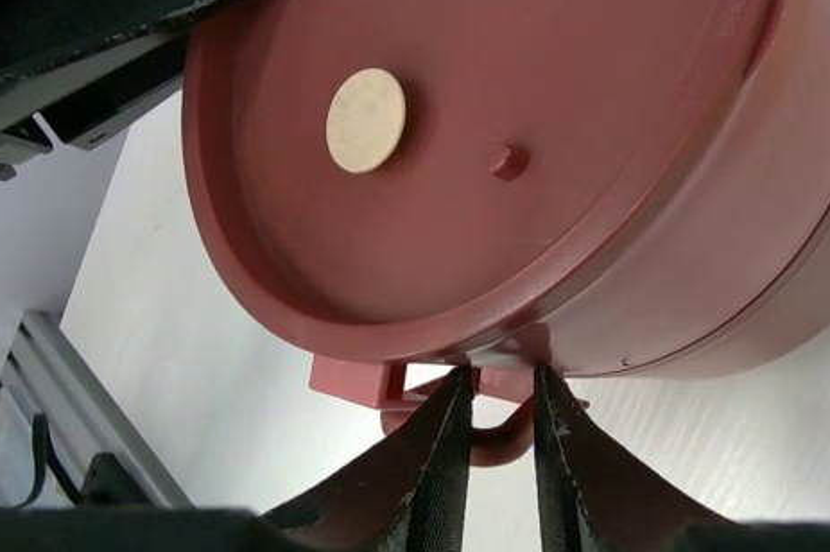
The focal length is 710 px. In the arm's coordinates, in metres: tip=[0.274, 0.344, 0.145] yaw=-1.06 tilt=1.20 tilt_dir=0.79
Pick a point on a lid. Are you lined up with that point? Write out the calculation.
Lid: at (561, 6)
Where the gripper would land if lowered vertically: (498, 380)
Gap right in the image: about 0.035 m
Gap up in the image: about 0.060 m
Image right, in the arm's axes = (cos(yaw), sin(yaw)) = (cos(-1.06), sin(-1.06)) = (0.489, -0.872)
Image up, in the arm's axes = (-sin(yaw), cos(yaw)) = (0.872, 0.489)
Move = gap right * image right + gap up * image up = 0.035 * (0.489, -0.872) + 0.060 * (0.872, 0.489) = (0.069, -0.001) m
Target = tip + move = (0.274, 0.344) + (0.069, -0.001) = (0.343, 0.343) m
Distance to move = sqrt(0.069^2 + (-0.001)^2) = 0.069 m
Lined up (within 0.02 m)? 0.069 >= 0.02, so no
